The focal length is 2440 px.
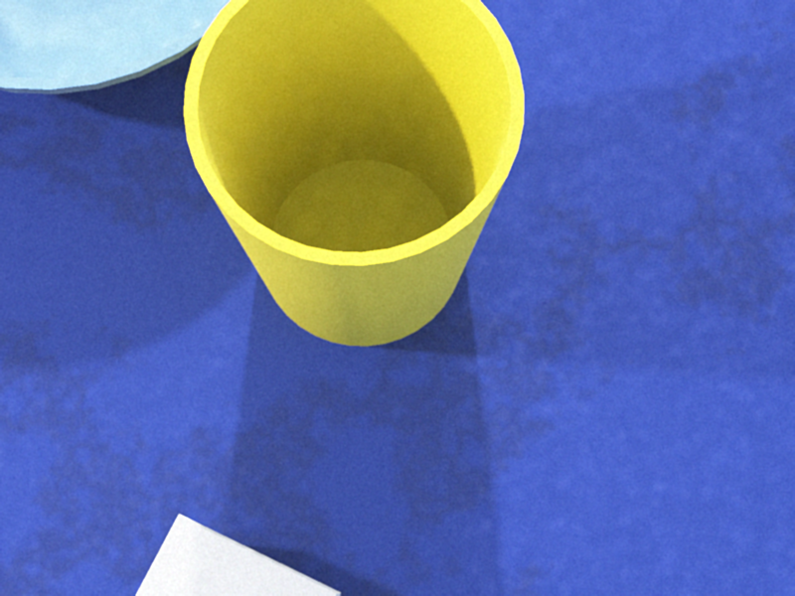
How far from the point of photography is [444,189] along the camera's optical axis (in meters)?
0.652

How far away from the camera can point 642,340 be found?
0.653m

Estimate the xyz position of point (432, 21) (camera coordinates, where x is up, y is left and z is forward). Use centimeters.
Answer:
(6.7, -0.9, 58.8)

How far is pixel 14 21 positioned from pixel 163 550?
165 millimetres

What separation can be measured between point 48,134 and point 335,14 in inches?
4.50

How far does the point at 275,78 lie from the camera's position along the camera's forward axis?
0.609m

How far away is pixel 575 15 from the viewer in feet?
2.238

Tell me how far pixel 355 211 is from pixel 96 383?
0.274 ft

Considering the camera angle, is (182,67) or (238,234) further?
(182,67)

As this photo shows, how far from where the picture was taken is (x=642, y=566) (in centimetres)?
63.5

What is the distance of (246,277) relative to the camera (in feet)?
2.162

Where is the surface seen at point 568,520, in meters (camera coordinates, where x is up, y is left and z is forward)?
(-0.058, -0.045, 0.638)

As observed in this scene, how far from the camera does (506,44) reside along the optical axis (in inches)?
22.34

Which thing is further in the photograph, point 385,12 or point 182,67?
point 182,67

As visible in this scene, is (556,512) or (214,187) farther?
(556,512)

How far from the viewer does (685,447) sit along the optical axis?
0.644 meters

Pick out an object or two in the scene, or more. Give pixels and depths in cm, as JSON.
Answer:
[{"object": "cup", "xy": [356, 150], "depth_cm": 66.0}]
